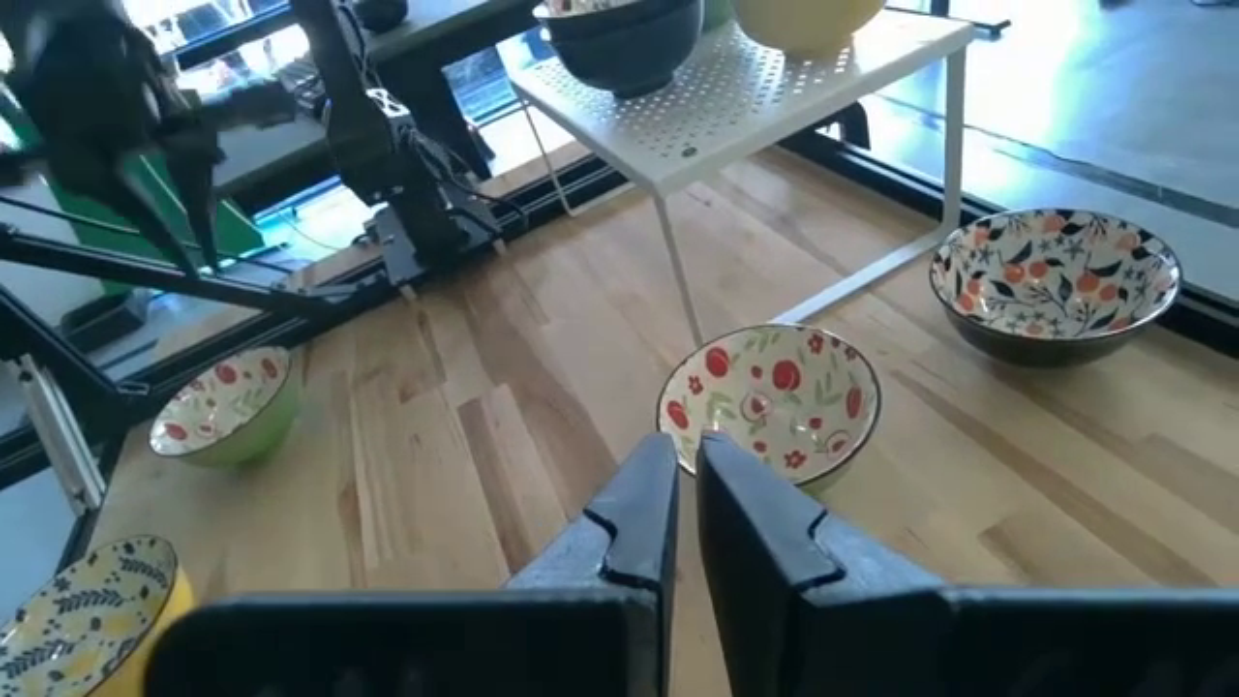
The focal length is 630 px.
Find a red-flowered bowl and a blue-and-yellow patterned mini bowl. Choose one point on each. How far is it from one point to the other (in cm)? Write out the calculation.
Red-flowered bowl: at (777, 386), depth ≈ 39.5 cm
Blue-and-yellow patterned mini bowl: at (84, 630), depth ≈ 40.5 cm
Gap across the image ≈ 47.5 cm
Depth gap = 40.5 - 39.5 = 1.0 cm
Distance = sqrt(gap across the image^2 + depth gap^2) = sqrt(47.5^2 + 1.0^2) = 47.5 cm
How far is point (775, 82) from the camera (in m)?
0.41
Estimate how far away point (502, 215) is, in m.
0.70
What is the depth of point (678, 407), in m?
0.38
